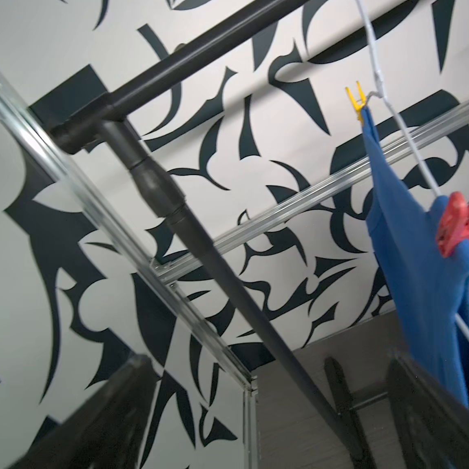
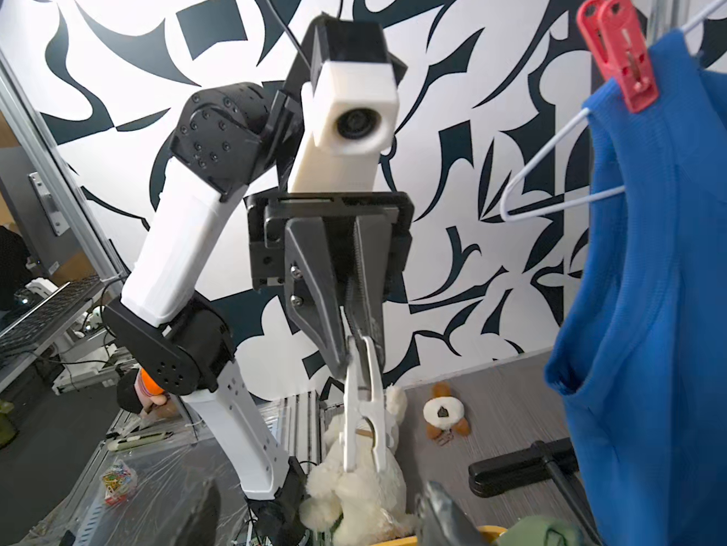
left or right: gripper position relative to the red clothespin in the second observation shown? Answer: Left.
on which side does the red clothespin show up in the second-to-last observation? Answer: Right.
